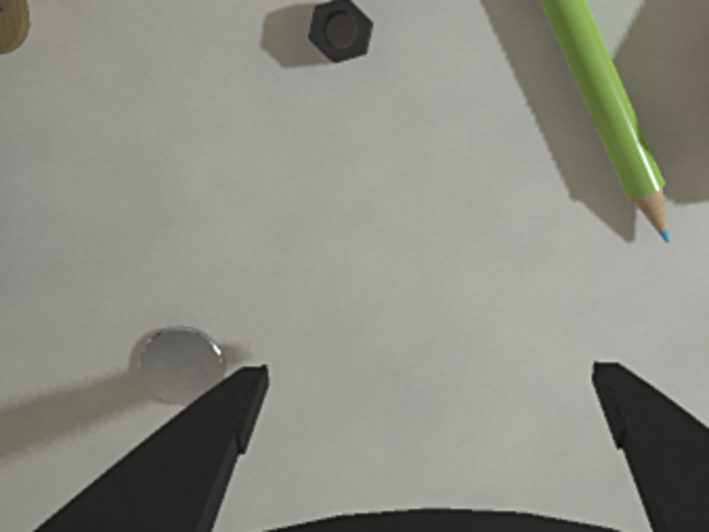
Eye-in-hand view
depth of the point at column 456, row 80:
0.147 metres.
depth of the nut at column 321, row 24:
0.142 metres.
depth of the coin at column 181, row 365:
0.175 metres.
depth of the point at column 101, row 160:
0.164 metres.
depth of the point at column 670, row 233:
0.150 metres.
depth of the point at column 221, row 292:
0.170 metres.
